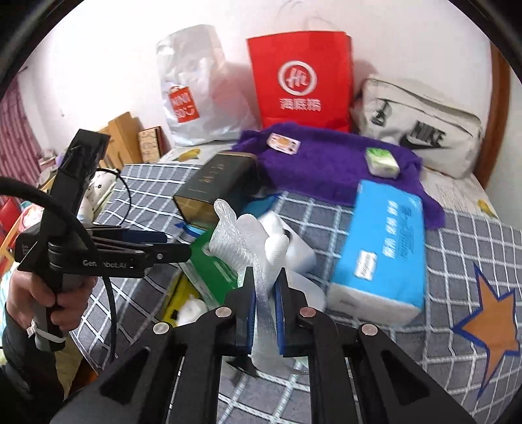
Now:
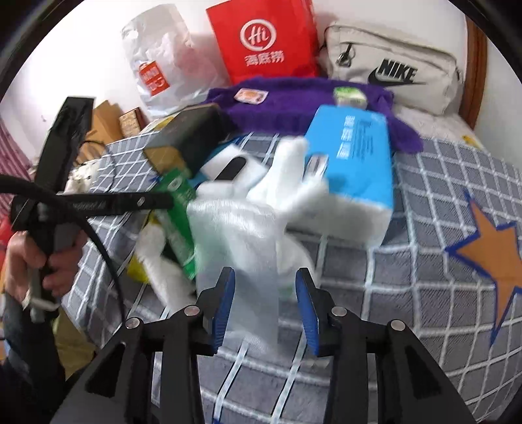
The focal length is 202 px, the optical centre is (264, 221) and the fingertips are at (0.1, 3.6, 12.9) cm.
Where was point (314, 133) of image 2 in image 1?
[361, 220]
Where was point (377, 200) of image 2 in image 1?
[411, 301]
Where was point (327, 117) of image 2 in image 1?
[371, 199]
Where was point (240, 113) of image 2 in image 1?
[278, 169]
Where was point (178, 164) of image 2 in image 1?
[208, 214]
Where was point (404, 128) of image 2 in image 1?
[432, 206]
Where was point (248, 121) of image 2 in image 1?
[285, 179]
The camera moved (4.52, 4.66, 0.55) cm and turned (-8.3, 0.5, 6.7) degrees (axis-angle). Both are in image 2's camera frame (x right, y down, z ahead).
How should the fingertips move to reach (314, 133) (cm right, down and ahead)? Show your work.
In image 1: (361, 220)
Lens distortion: too large to triangulate
Depth by eye: about 18.0 cm
Right of the camera: about 4.9 cm
Down from the camera: about -8.6 cm
From the fingertips = (right, down, depth) - fingertips = (4.9, -8.6, 18.0) - (0.1, 3.6, 12.9) = (4.8, -12.2, 5.1) cm
Between the fingers? no
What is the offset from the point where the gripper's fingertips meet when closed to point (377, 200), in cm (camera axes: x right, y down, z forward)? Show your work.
In image 1: (411, 301)
Lens distortion: too large to triangulate
Depth by eye: about 12.4 cm
Right of the camera: about 7.9 cm
Down from the camera: about -1.5 cm
From the fingertips = (right, down, depth) - fingertips = (7.9, -1.5, 12.4) - (0.1, 3.6, 12.9) = (7.8, -5.1, -0.5) cm
Between the fingers? no
